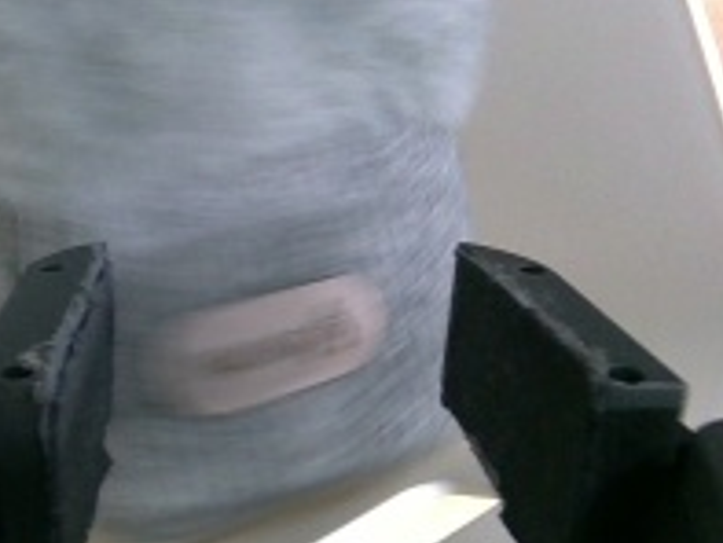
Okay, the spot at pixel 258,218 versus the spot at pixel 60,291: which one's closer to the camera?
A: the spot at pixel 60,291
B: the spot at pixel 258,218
A
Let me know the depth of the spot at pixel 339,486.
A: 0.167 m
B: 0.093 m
A
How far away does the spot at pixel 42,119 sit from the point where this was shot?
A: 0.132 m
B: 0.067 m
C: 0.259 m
A
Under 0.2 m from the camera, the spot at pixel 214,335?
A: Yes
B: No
A
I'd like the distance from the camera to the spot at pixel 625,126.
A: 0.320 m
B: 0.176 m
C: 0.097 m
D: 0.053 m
B
